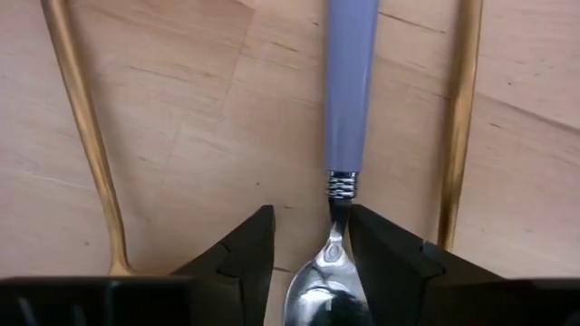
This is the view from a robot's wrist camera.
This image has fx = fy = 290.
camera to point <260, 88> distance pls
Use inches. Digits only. 4.0
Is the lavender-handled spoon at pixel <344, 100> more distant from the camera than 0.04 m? yes
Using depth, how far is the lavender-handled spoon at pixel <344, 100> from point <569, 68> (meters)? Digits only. 0.081
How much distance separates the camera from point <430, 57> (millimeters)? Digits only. 100
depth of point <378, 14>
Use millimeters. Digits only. 98
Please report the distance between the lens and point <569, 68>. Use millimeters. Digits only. 100
